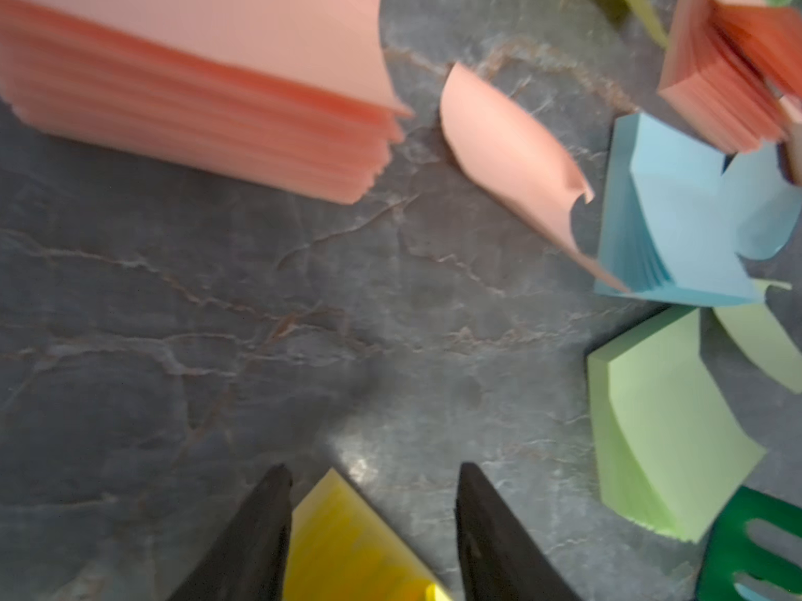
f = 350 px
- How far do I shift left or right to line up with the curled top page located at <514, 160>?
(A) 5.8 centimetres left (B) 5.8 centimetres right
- B
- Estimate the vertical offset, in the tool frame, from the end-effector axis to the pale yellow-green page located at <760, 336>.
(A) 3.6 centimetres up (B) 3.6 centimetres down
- B
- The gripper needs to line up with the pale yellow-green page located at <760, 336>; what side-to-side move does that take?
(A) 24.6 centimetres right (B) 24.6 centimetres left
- A
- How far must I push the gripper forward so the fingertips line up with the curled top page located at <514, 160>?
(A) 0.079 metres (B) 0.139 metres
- A
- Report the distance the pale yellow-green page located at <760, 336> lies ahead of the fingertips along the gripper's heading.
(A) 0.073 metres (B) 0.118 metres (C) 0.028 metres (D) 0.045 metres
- B
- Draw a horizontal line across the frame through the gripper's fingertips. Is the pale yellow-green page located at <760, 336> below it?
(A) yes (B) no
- B
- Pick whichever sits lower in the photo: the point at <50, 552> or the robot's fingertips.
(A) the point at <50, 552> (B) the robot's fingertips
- A
